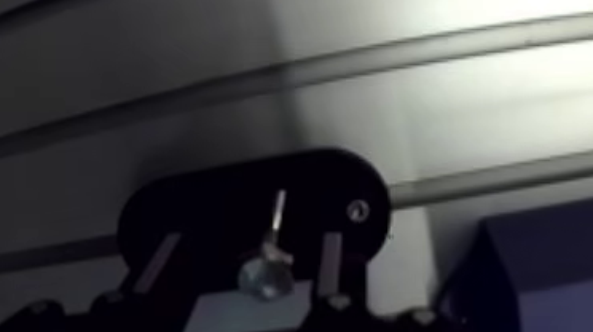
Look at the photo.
### How far from the camera would you say the spot at pixel (128, 99) is?
Roughly 22.5 cm.

### How far back from the lens is the spot at pixel (552, 91)?
Roughly 20.0 cm.

### What is the depth value of the spot at pixel (287, 31)?
Roughly 21.0 cm.

### Taking depth into account, what's the distance between the spot at pixel (287, 31) and the spot at pixel (128, 99)?
Roughly 6.6 cm.

### Camera-to-spot at pixel (34, 185) range?
Roughly 24.0 cm.

### Is the spot at pixel (327, 82) more distant from the camera than 30 cm?
No.

